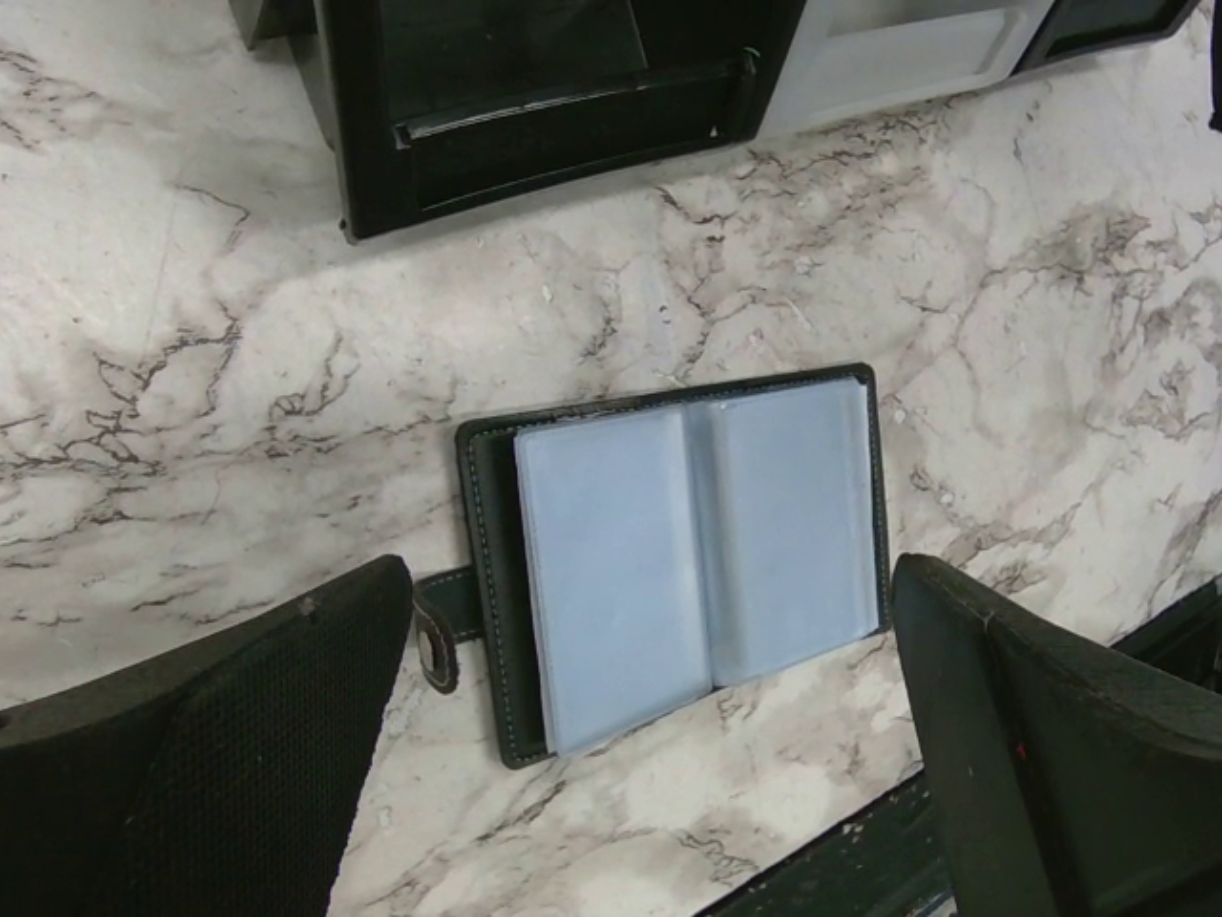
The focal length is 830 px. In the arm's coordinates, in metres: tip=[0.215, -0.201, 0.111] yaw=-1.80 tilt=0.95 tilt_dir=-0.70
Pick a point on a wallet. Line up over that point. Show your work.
Wallet: at (674, 511)
Going straight down, the gripper lands at: (475, 518)
Offset right in the image ≈ 0.063 m
Offset up in the image ≈ -0.002 m
Image right, in the arm's axes = (cos(yaw), sin(yaw)) = (cos(-1.80), sin(-1.80)) = (-0.227, -0.974)
Image up, in the arm's axes = (-sin(yaw), cos(yaw)) = (0.974, -0.227)
Move = offset right * image right + offset up * image up = 0.063 * (-0.227, -0.974) + (-0.002) * (0.974, -0.227) = (-0.016, -0.061) m
Target = tip + move = (0.215, -0.201) + (-0.016, -0.061) = (0.199, -0.262) m
Length of the move = sqrt((-0.016)^2 + (-0.061)^2) = 0.063 m
Lined up already (within 0.02 m)? 0.063 >= 0.02, so no
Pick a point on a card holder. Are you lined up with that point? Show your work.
Card holder: at (472, 602)
Going straight down, the gripper lands at: (475, 518)
Offset right in the image ≈ 0.001 m
Offset up in the image ≈ -0.025 m
Image right, in the arm's axes = (cos(yaw), sin(yaw)) = (cos(-1.80), sin(-1.80)) = (-0.227, -0.974)
Image up, in the arm's axes = (-sin(yaw), cos(yaw)) = (0.974, -0.227)
Move = offset right * image right + offset up * image up = 0.001 * (-0.227, -0.974) + (-0.025) * (0.974, -0.227) = (-0.025, 0.005) m
Target = tip + move = (0.215, -0.201) + (-0.025, 0.005) = (0.190, -0.196) m
Length of the move = sqrt((-0.025)^2 + 0.005^2) = 0.025 m
Lined up (within 0.02 m)? 0.025 >= 0.02, so no
